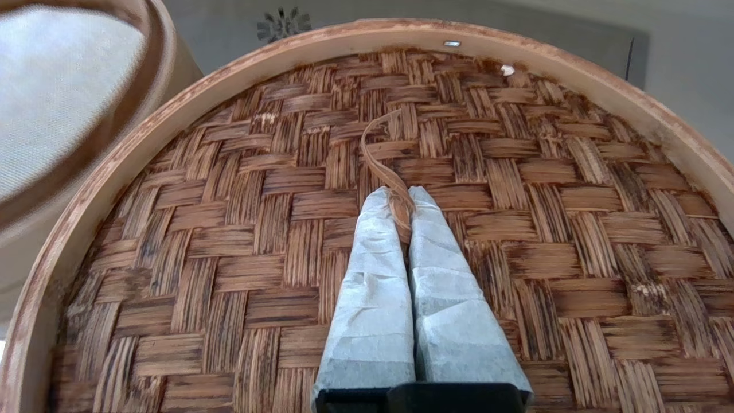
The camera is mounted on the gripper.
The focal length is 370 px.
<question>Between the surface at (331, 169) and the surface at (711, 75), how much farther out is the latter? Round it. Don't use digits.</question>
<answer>Thirty centimetres.</answer>
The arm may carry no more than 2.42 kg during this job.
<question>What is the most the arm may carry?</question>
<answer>2.42 kg</answer>
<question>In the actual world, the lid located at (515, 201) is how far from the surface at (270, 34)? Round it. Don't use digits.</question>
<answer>Forty-nine centimetres.</answer>
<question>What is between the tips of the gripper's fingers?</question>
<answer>A thin brown strip</answer>
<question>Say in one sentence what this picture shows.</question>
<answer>Two pale, wrapped gripper fingers reach over a round woven brown lid, with a thin strip of its handle at their tips.</answer>
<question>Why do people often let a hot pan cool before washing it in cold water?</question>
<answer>A sudden change in temperature can warp or crack the pan.</answer>
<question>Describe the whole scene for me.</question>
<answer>A round, brown woven lid with a light wooden rim fills most of the view, and a gripper with pale wrapped fingers is over it. At the upper left is part of another round wooden container with a white, textured surface inside. Behind them is a plain grey surface with a dark flower-shaped pattern of slots.</answer>
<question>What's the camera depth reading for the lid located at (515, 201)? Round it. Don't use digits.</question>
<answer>Fourteen centimetres.</answer>
